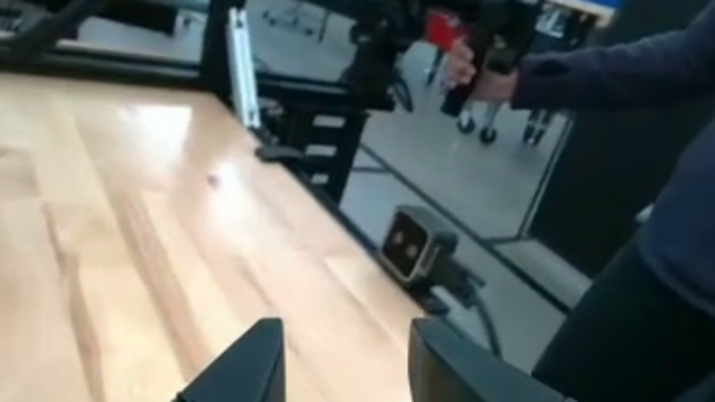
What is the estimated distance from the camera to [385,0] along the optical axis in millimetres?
865

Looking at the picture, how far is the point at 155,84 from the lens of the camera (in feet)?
2.38

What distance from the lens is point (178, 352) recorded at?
31.4 cm

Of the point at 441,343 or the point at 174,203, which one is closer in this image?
the point at 441,343

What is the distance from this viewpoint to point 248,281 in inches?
15.58

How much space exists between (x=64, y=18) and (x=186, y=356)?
517mm

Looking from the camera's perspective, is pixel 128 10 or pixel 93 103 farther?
pixel 128 10

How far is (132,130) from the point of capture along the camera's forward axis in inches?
22.29

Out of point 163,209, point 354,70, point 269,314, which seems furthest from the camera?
point 354,70

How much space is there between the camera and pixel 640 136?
2567mm

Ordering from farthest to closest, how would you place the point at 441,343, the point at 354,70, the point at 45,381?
the point at 354,70
the point at 45,381
the point at 441,343

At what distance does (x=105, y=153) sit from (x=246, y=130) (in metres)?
0.18

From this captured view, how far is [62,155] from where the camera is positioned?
0.48 meters

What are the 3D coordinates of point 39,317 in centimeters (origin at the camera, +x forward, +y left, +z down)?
(30.5, 16.5, 6.0)

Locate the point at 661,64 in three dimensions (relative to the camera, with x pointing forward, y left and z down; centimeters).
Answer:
(67.7, -30.6, -13.8)

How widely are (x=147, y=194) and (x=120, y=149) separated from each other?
3.29 inches

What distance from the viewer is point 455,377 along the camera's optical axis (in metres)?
0.08

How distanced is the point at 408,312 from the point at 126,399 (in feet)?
0.66

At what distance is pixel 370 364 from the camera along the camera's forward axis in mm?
356

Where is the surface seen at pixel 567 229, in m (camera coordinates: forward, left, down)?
(2.850, -0.908, 0.127)

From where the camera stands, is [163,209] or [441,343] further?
[163,209]

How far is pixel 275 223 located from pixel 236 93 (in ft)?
0.89

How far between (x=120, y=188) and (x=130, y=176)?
0.091 ft
